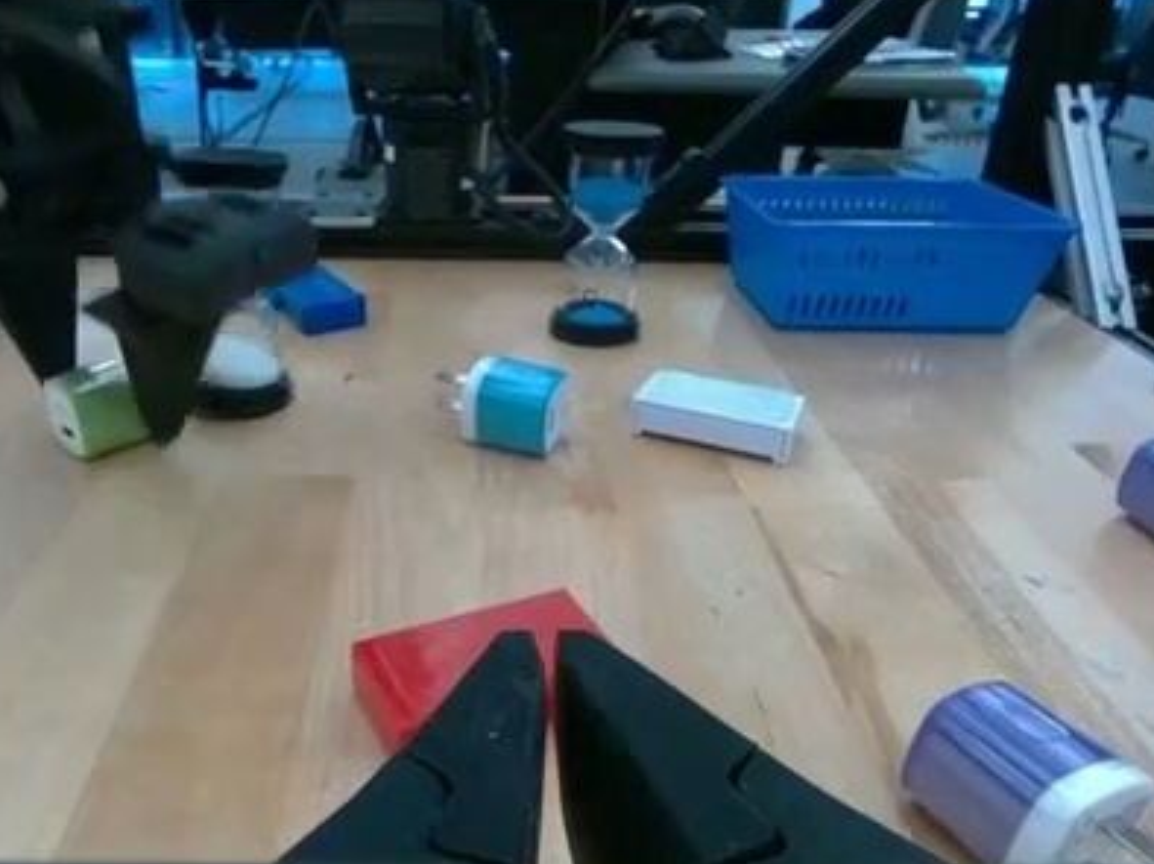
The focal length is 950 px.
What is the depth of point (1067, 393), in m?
0.419
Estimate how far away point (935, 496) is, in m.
0.339
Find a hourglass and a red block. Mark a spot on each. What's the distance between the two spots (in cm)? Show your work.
Hourglass: pixel (607, 144), depth ≈ 42.8 cm
Red block: pixel (414, 660), depth ≈ 23.4 cm
Gap across the image ≈ 21.5 cm
Depth gap = 42.8 - 23.4 = 19.4 cm
Straight-line distance = sqrt(gap across the image^2 + depth gap^2) = sqrt(21.5^2 + 19.4^2) = 29.0 cm
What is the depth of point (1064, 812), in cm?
17.9
